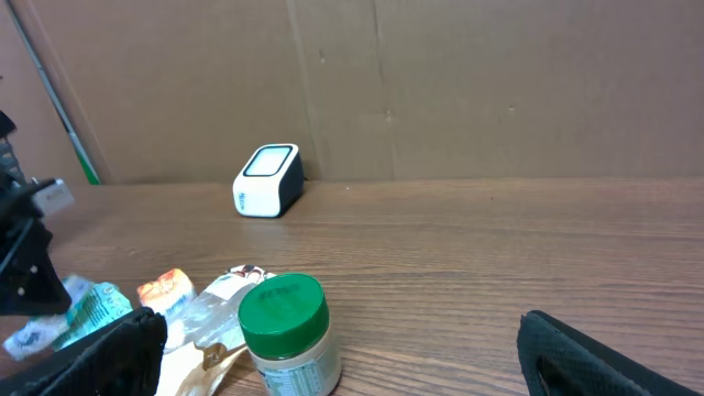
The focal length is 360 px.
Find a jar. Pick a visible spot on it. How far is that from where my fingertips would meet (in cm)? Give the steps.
Where the fingertips would meet: pixel (348, 327), depth ≈ 9.5 cm
Jar: pixel (284, 314), depth ≈ 25.5 cm
Ahead = object depth − fingertip depth = 25.5 − 9.5 = 16.0 cm
Right of the fingertips ≈ -4.6 cm
Down from the fingertips ≈ 4.9 cm
Straight-line distance = √(ahead² + right² + down²) = √(16.0² + (-4.6)² + 4.9²) = 17.4 cm
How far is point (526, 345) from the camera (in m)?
0.093
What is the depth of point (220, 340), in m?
0.300
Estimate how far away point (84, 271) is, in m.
0.524
